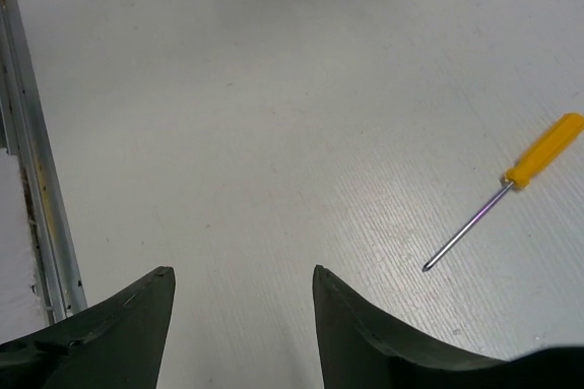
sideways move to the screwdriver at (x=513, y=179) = right 19.9 centimeters
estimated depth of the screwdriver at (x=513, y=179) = 30.0 centimeters
